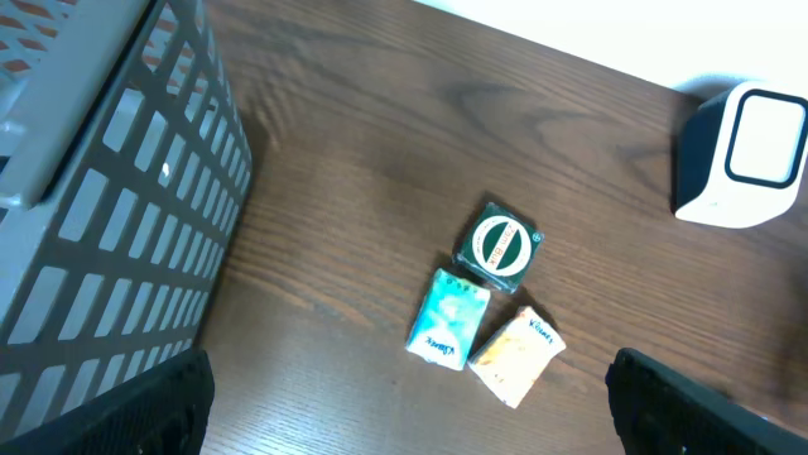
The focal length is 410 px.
[request] In which direction, leftward or rightward from the camera, would a sideways sweep of the mint packet @ (456, 301) bring it into contact with the white barcode scanner?
[reply] rightward
[request] Which side edge, left or right, could the white barcode scanner reach with the shorter sideways trip?
[reply] right
[request] Suppose the image is mirrored top-to-bottom; is the white barcode scanner then positioned lower in it than the mint packet @ (456, 301)?
[reply] yes
